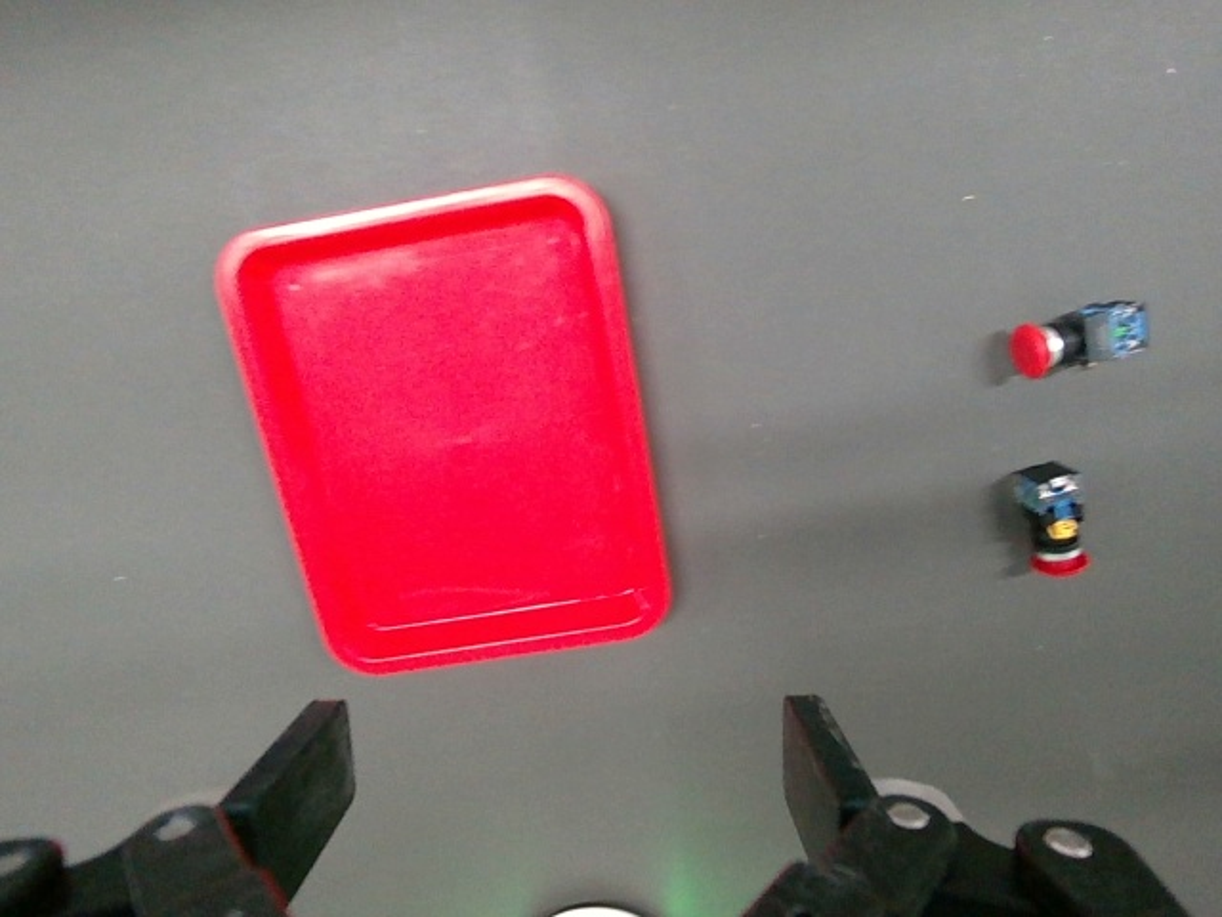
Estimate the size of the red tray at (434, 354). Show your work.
Actual span ≈ 33.5 cm
Edge pixels: (404, 204), (488, 657)
Span in the image = √((488 − 404)² + (657 − 204)²) = 461 px
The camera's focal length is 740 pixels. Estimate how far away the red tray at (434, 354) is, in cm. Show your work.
Distance = focal length × actual span ÷ span in the image = 740 × 33.5 ÷ 461 = 53.8 cm
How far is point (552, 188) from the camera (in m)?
0.474
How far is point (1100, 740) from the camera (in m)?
0.609
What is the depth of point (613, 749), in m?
0.618
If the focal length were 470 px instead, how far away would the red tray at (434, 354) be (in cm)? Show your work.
Distance = focal length × actual span ÷ span in the image = 470 × 33.5 ÷ 461 = 34.2 cm
